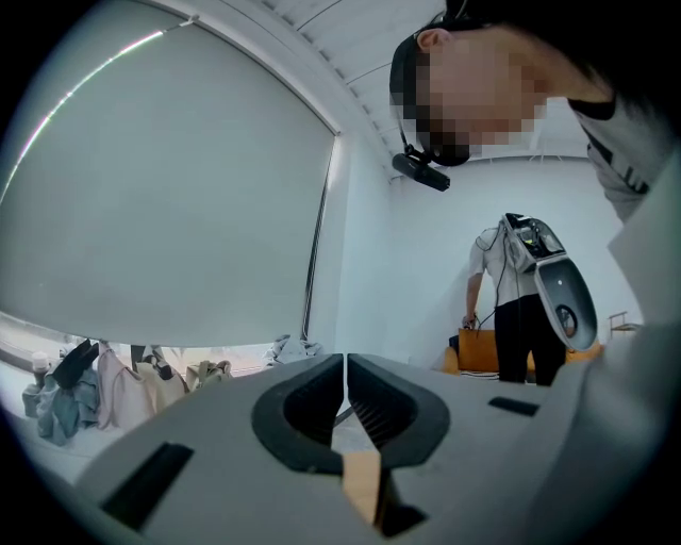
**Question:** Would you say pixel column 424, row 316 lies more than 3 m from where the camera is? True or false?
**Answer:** false

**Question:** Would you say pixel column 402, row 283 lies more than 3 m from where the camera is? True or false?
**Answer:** false

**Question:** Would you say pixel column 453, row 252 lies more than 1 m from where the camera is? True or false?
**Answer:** true

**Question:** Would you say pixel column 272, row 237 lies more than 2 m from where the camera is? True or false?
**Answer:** false

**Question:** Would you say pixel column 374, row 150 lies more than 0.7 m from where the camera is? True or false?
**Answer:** true

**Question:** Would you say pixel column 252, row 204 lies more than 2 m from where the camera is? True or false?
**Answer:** false

